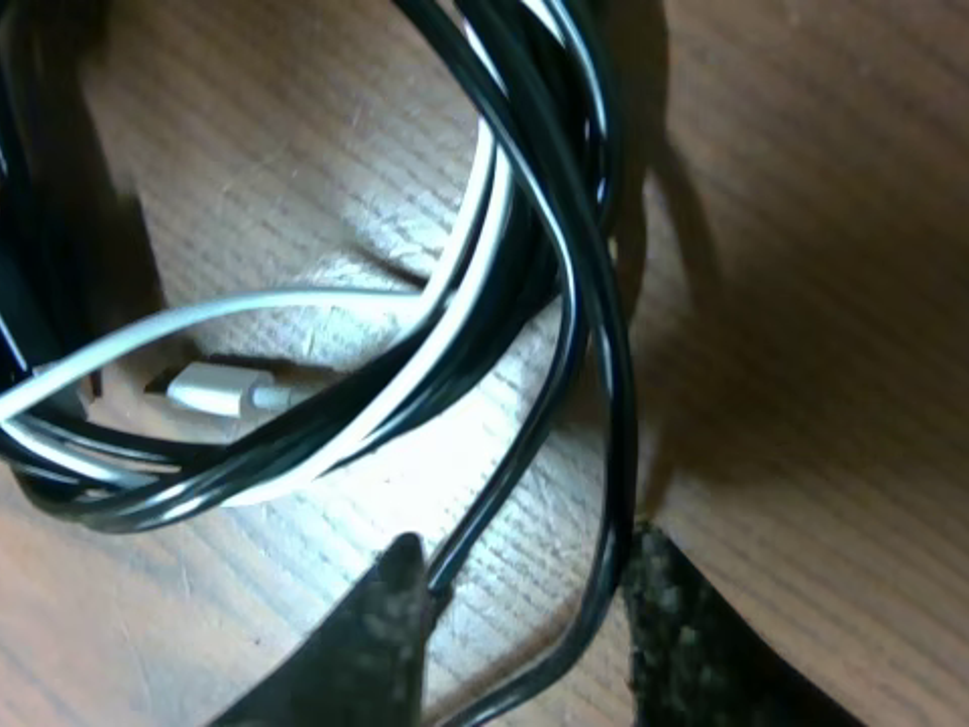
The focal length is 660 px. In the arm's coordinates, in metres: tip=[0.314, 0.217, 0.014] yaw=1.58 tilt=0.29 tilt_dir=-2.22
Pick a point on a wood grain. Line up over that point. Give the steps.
Wood grain: at (891, 275)
Going straight down, the gripper lands at: (541, 521)
Error right in the image ≈ 0.050 m
Error up in the image ≈ 0.046 m
Image right, in the arm's axes = (cos(yaw), sin(yaw)) = (cos(1.58), sin(1.58)) = (-0.009, 1.000)
Image up, in the arm's axes = (-sin(yaw), cos(yaw)) = (-1.000, -0.009)
Move = error right · image right + error up · image up = 0.050 · (-0.009, 1.000) + 0.046 · (-1.000, -0.009) = (-0.046, 0.050) m
New position = tip + move = (0.314, 0.217) + (-0.046, 0.050) = (0.268, 0.267) m
Distance to move = √((-0.046)² + 0.050²) = 0.068 m
Lined up to begin with (within 0.02 m)? 0.068 ≥ 0.02, so no
